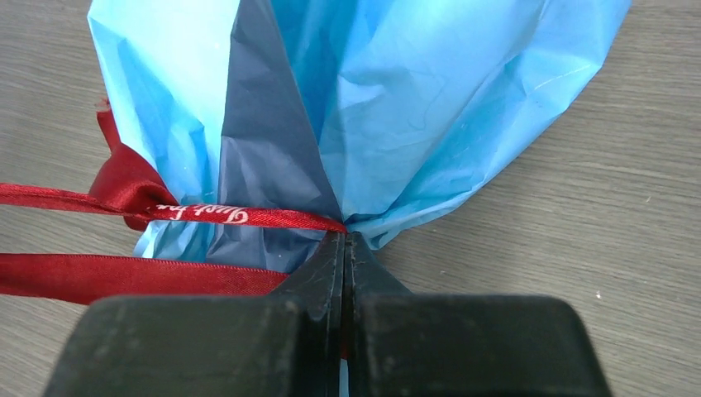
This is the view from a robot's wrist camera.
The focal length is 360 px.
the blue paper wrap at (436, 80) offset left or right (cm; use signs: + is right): 4
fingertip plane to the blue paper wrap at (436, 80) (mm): 55
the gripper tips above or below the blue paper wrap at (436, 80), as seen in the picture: below
